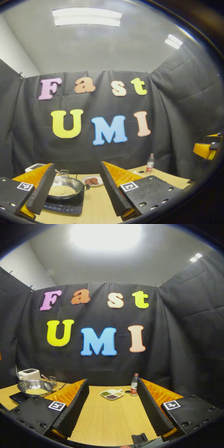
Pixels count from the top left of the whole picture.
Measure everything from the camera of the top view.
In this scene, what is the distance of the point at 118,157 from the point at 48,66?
9.884 feet

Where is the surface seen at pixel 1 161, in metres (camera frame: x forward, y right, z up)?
(0.384, -1.011, -0.590)

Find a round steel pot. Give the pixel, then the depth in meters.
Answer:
(67, 182), 0.475 meters

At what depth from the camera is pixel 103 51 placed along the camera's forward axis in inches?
84.13

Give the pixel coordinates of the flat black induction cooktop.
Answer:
(65, 206)

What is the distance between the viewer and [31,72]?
5.705ft

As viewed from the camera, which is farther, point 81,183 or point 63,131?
point 63,131

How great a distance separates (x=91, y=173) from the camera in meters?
0.864

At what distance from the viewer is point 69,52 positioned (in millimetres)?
1954

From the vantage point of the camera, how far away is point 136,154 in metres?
1.026

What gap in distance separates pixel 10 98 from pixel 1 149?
0.737 m

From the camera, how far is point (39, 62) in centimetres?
193.0

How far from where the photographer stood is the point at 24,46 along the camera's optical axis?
4.096 feet

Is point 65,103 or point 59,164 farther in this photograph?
point 65,103

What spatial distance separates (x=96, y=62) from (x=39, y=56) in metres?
1.604

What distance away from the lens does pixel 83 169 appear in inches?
33.75

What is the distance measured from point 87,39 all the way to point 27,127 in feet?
7.874

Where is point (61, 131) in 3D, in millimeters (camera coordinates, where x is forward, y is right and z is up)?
(904, -508, -236)

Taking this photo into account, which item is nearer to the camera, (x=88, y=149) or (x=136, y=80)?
(x=88, y=149)
